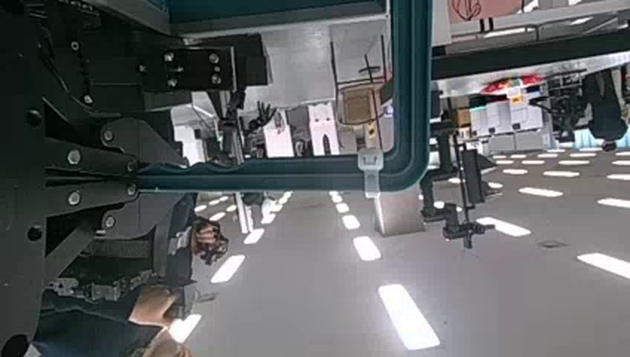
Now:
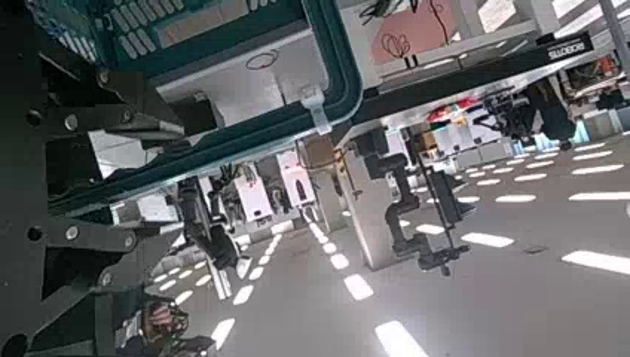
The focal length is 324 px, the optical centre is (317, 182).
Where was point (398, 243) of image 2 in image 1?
[428, 208]
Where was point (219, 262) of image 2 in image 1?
[246, 198]
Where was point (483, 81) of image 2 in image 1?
[562, 56]
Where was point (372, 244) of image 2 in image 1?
[387, 211]
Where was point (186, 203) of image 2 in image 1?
[225, 135]
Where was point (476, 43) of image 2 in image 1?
[560, 15]
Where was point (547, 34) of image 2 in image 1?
out of view
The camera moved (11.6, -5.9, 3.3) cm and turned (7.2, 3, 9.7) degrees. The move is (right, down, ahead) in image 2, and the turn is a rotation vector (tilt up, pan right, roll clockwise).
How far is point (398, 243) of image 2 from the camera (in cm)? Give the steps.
Same point in image 1: (428, 208)
Lens distortion: small
Without the rotation = (428, 208) rotated by (-7.2, -3, -9.7) degrees = (417, 231)
Shift in x = 417 - 398 = 19 px
Pixels from centre = 417 - 317 = 100 px
Depth = (focal length · move right - pixels from centre · move ahead) / shift = (324 · 11.6 - 100 · 3.3) / 19 = (3758.4 - 330) / 19 = 3428.4 / 19 = 180.4 cm
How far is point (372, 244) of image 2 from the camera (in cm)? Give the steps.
Same point in image 1: (387, 211)
Lens distortion: small
Without the rotation = (387, 211) rotated by (-7.2, -3, -9.7) degrees = (378, 241)
Shift in x = 378 - 372 = 6 px, too small to triangulate
Estimated depth ≈ 601.7 cm
